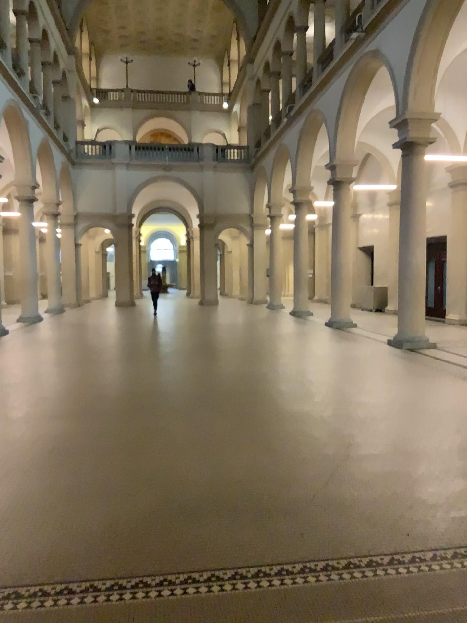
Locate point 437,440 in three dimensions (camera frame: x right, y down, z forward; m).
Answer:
(1.82, 1.21, 4.62)

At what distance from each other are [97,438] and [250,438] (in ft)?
4.59

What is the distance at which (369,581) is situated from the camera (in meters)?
2.62

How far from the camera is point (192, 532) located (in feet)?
10.2

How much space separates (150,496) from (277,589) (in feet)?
4.25

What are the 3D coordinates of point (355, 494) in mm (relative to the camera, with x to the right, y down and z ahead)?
(851, 1313, 3613)

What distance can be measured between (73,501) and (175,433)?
1479 mm

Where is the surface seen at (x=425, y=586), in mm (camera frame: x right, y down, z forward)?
(953, 1390, 2570)

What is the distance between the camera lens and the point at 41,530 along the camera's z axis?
123 inches

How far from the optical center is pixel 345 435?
478 cm

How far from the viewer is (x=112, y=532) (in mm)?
3104

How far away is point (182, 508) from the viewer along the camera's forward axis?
3.41m

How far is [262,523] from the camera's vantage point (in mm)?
3213

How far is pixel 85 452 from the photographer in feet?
14.4

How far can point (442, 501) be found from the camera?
3.50 metres
